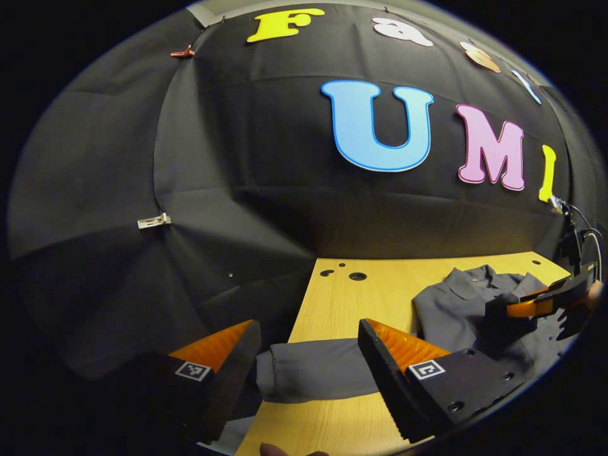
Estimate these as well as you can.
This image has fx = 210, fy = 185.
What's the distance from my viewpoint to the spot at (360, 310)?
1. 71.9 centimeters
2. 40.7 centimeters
2. 40.7 centimeters
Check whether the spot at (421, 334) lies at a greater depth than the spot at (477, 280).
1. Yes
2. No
2. No
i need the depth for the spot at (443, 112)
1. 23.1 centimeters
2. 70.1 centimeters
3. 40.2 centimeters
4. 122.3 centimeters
3. 40.2 centimeters
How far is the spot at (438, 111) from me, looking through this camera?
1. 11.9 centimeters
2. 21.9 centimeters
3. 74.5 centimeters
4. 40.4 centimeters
4. 40.4 centimeters
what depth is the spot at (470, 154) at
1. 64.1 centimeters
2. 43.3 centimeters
2. 43.3 centimeters
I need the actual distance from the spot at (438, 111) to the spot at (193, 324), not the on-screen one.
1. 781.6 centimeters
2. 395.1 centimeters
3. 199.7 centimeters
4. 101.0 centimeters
4. 101.0 centimeters
